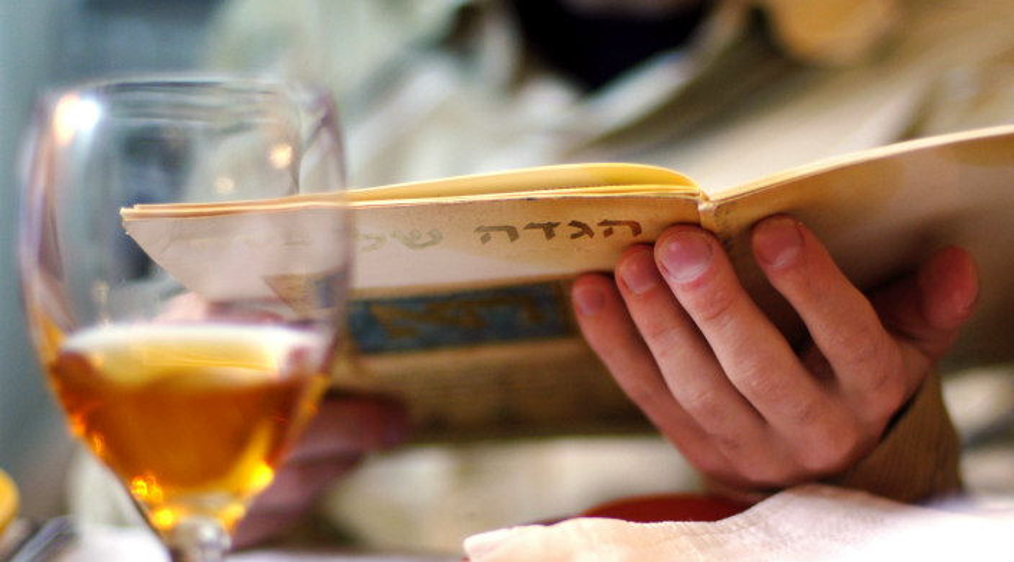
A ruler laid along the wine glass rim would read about 6.3 cm.
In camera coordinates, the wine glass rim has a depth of 26.4 cm.
